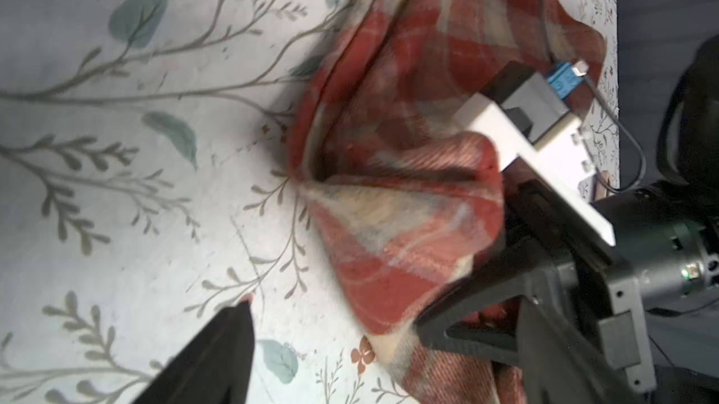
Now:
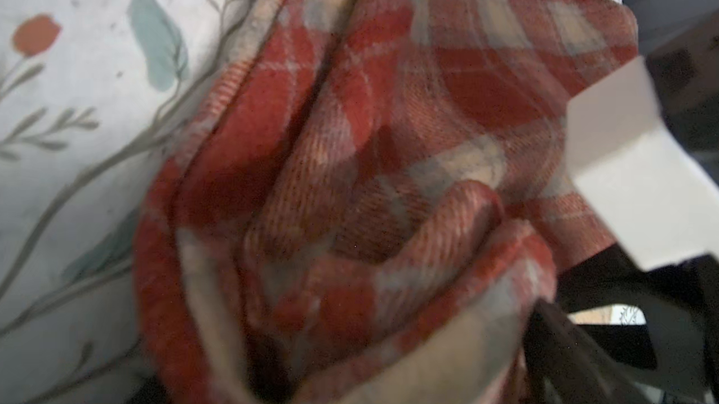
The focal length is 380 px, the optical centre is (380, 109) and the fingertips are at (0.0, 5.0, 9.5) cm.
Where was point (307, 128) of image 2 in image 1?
[376, 64]
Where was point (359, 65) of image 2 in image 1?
[406, 38]
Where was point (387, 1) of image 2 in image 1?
[426, 4]
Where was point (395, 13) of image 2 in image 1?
[429, 11]
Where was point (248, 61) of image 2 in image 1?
[357, 25]
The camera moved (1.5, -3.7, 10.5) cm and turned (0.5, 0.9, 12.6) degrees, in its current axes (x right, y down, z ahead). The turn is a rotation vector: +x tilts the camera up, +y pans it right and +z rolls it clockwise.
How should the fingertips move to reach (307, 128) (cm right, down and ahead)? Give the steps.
Match in image 1: (376, 64)
Lens distortion: small, but non-square pixels can throw off triangulation
Estimated depth ~ 11.4 cm
Right of the camera = (x - centre x) * depth / focal length = (307 - 380) * 11.4 / 380 = -2.2 cm
Down from the camera = (y - centre y) * depth / focal length = (128 - 109) * 11.4 / 380 = 0.6 cm
Offset = (right, down, depth) - fingertips = (-2.2, 0.6, 11.4) - (0.0, 5.0, 9.5) = (-2.2, -4.4, 1.9) cm
Between the fingers? no
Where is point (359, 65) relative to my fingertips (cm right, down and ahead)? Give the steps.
Match in image 1: (406, 38)
Lens distortion: small, but non-square pixels can throw off triangulation
Estimated depth ~ 12.6 cm
Right of the camera = (x - centre x) * depth / focal length = (359 - 380) * 12.6 / 380 = -0.7 cm
Down from the camera = (y - centre y) * depth / focal length = (65 - 109) * 12.6 / 380 = -1.5 cm
Offset = (right, down, depth) - fingertips = (-0.7, -1.5, 12.6) - (0.0, 5.0, 9.5) = (-0.7, -6.5, 3.1) cm
Between the fingers? no
